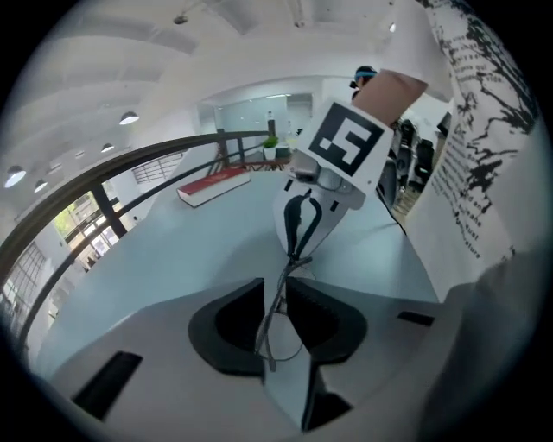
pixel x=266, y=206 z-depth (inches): 14.6
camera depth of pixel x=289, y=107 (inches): 158.1
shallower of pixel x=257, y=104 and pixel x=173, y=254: pixel x=173, y=254
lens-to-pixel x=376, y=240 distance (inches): 8.8
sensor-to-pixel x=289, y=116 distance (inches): 166.4
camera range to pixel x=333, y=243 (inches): 9.2
